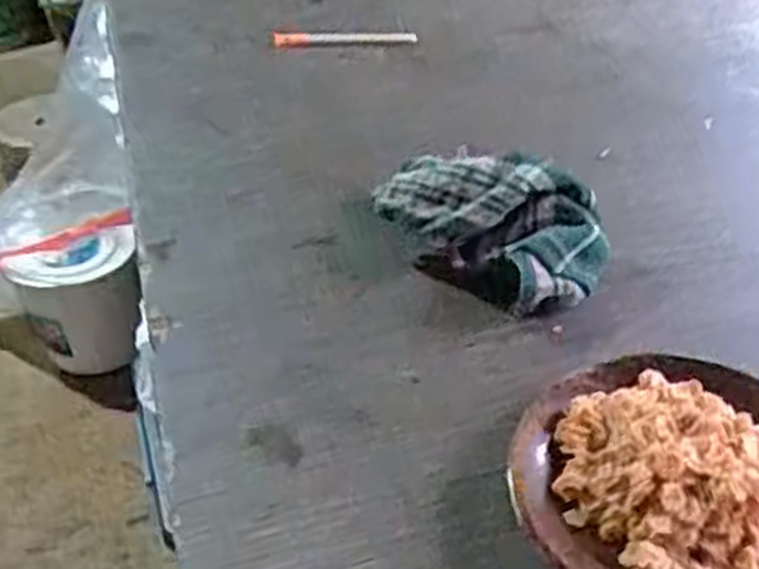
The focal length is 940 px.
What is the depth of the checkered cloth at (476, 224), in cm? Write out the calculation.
Edges: (384, 181), (600, 280)
True span ≈ 16.8 cm
Span in the image = √((600 - 384)² + (280 - 181)²) = 238 px
Depth = focal length · true span / span in the image = 940 · 16.8 / 238 = 66.4 cm
